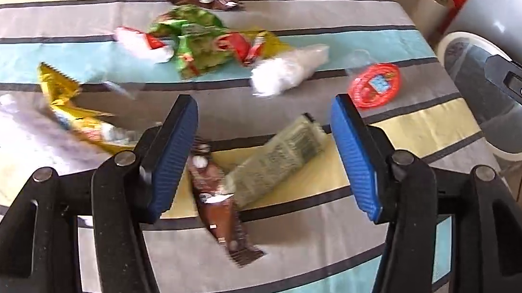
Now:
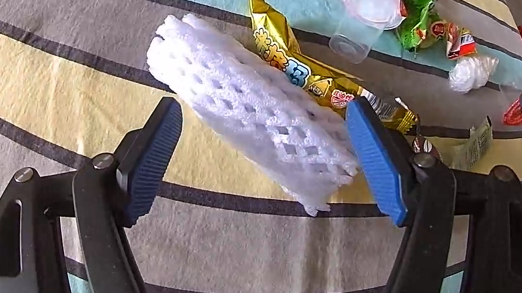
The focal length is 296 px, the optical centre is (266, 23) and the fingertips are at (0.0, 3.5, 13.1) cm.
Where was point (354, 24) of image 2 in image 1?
[141, 65]
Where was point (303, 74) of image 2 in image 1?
[68, 120]
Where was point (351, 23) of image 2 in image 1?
[139, 65]
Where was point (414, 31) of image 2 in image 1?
[180, 57]
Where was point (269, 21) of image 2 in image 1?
[46, 87]
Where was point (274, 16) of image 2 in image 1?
[49, 82]
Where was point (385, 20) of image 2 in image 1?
[157, 55]
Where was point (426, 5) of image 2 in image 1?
[183, 30]
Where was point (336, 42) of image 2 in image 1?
[116, 86]
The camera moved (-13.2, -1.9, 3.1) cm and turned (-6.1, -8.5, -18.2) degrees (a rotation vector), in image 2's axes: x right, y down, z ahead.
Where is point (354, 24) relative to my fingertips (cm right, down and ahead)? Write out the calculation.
In image 1: (141, 65)
Lens distortion: too large to triangulate
Estimated depth ~ 19.4 cm
Right of the camera ~ 6.0 cm
Down from the camera ~ 0.1 cm
From the fingertips = (right, down, depth) - fingertips = (6.0, 0.1, 19.4) - (0.0, 3.5, 13.1) = (6.0, -3.4, 6.3) cm
Is that point where the fingertips would close? no
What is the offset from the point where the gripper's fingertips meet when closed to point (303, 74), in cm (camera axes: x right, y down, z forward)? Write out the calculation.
In image 1: (68, 120)
Lens distortion: too large to triangulate
Estimated depth ~ 14.2 cm
Right of the camera = (x - centre x) * depth / focal length = (303 - 266) * 14.2 / 296 = 1.8 cm
Down from the camera = (y - centre y) * depth / focal length = (74 - 23) * 14.2 / 296 = 2.4 cm
From the fingertips = (right, down, depth) - fingertips = (1.8, 2.4, 14.2) - (0.0, 3.5, 13.1) = (1.8, -1.1, 1.1) cm
Is that point where the fingertips would close? maybe
